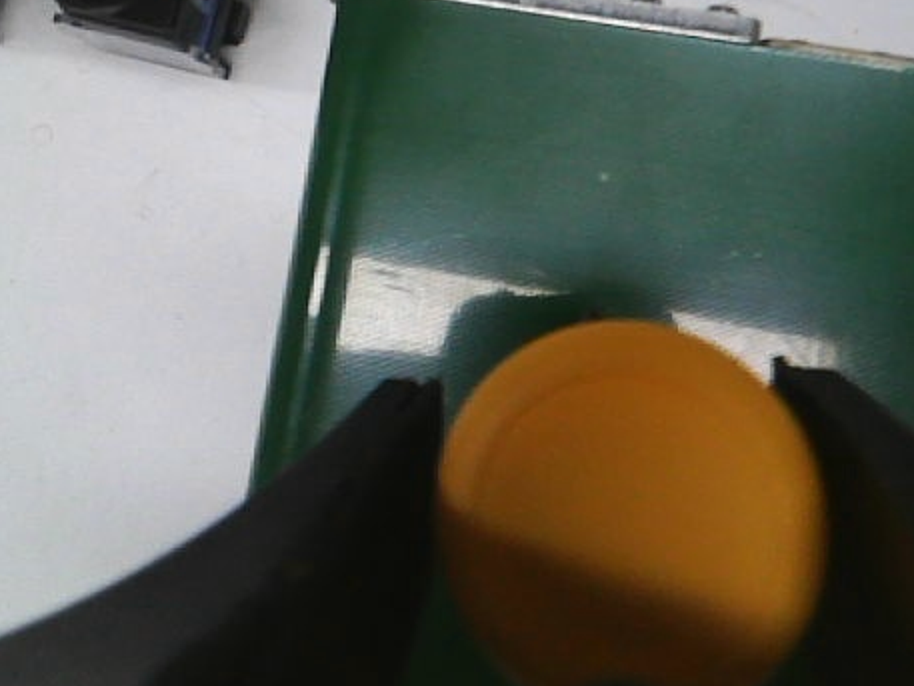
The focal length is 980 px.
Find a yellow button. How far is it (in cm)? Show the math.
Pixel: (635, 527)
Edges: (440, 500), (826, 533)
Size in the image = sqrt((826 - 440)**2 + (533 - 500)**2) = 387 px
Actual size ~ 3.9 cm
Distance from the camera = focal length * actual size / size in the image = 980 * 3.9 / 387 = 9.9 cm
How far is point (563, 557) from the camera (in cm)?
9.5
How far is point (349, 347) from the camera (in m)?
0.17
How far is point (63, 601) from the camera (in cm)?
23.2
